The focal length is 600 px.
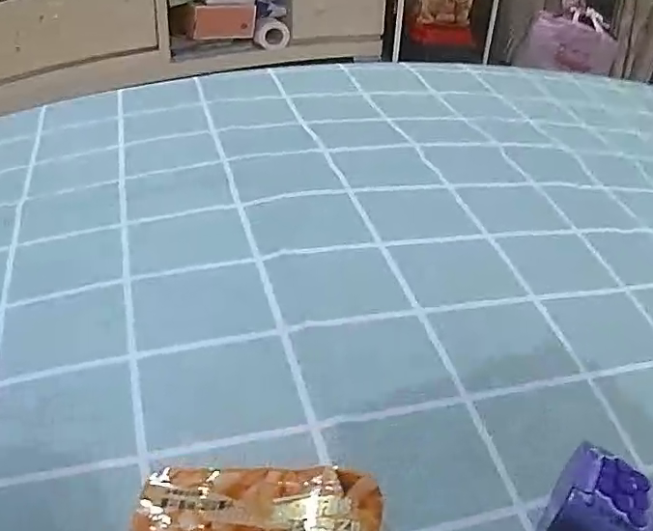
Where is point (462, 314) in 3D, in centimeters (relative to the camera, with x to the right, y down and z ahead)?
(4.5, 1.5, 19.3)

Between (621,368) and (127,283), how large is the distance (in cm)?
16.9

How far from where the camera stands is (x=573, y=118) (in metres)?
0.350

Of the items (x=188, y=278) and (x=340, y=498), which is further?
(x=188, y=278)

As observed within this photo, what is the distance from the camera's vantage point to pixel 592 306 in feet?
0.668

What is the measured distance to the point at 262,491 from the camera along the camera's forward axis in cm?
12.9

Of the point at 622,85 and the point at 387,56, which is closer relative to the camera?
the point at 622,85

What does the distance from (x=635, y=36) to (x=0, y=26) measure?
5.723 feet

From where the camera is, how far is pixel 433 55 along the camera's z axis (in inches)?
61.89

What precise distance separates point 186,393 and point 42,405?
43mm

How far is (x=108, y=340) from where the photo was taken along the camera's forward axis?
17.4 cm

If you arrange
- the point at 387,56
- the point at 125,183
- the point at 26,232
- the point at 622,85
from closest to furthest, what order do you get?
the point at 26,232, the point at 125,183, the point at 622,85, the point at 387,56

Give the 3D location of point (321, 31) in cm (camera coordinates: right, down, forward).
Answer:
(-0.4, -63.1, 149.4)

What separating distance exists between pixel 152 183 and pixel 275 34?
133.7 centimetres

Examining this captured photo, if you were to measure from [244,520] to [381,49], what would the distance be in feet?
5.323

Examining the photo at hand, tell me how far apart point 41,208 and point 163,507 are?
0.525ft

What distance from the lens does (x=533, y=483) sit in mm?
143

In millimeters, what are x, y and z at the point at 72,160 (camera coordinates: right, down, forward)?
(-119, -56, 266)

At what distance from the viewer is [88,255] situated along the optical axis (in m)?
0.207

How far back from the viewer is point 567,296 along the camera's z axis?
0.206 m

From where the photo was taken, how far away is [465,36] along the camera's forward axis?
1565 mm

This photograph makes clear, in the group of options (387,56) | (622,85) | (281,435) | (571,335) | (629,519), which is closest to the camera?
(629,519)

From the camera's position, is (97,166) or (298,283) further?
(97,166)
